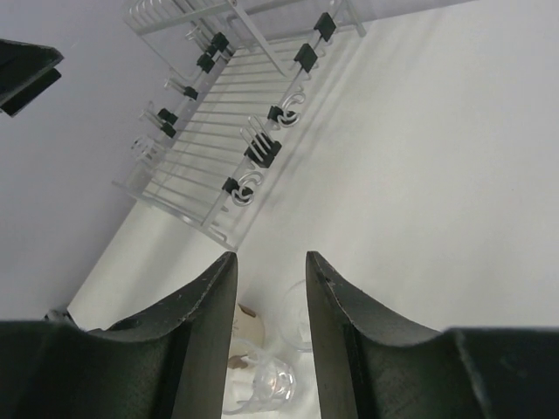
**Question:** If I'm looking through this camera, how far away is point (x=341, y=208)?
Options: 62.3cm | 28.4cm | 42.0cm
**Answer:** 42.0cm

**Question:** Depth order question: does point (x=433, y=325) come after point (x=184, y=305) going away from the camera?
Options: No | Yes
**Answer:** Yes

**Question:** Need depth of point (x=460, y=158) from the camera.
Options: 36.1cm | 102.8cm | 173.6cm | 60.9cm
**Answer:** 36.1cm

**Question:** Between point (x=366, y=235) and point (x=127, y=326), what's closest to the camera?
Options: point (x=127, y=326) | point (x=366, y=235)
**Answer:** point (x=127, y=326)

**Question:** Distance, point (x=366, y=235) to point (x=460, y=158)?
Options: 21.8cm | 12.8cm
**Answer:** 12.8cm

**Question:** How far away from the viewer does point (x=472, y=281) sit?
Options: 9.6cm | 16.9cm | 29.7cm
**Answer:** 29.7cm

